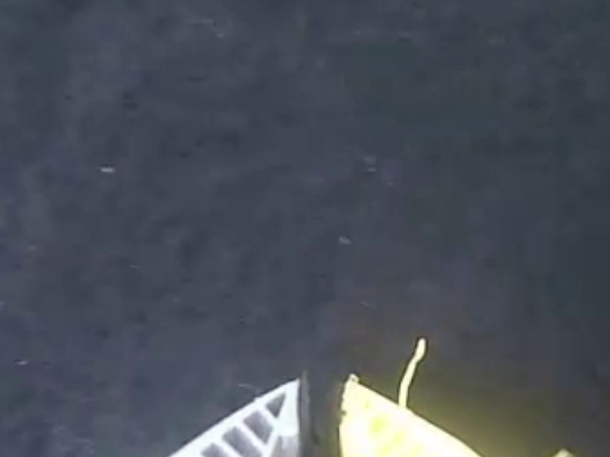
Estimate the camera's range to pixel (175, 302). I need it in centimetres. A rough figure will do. Pixel (175, 302) sits about 14cm away.
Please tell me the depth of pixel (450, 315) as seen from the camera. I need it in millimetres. 146mm or so.
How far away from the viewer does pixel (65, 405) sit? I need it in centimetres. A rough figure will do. I'd say 14cm.
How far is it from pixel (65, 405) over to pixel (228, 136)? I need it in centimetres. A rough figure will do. It's about 5cm.
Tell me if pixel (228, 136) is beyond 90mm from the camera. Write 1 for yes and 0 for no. 1
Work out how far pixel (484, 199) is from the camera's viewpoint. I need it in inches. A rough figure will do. About 6in from the camera.
